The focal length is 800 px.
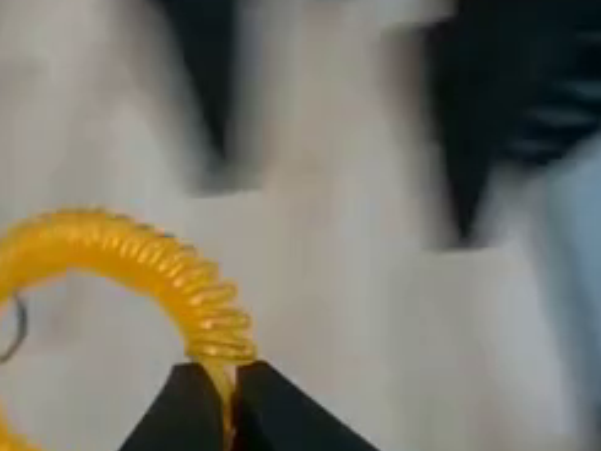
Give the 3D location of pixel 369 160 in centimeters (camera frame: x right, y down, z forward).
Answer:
(4.0, -4.0, 51.3)

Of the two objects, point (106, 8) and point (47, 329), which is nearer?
point (47, 329)

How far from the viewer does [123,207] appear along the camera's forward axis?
38.2cm

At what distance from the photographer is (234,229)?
0.42m

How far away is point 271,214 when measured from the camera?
0.44m

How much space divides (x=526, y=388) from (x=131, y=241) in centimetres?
40.6

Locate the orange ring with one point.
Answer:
(74, 359)

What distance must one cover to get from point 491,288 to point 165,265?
0.42 metres

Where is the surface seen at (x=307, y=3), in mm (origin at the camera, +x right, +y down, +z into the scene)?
(2, -154, 569)

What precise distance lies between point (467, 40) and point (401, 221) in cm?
27.5

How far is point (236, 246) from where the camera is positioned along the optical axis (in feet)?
1.35

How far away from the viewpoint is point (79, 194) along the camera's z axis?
14.59 inches

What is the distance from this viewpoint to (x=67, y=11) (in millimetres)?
432

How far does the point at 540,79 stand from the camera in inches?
8.46

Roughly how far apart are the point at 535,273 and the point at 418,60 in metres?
0.34

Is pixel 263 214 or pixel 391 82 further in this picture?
pixel 391 82

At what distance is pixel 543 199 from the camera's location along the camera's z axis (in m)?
0.60
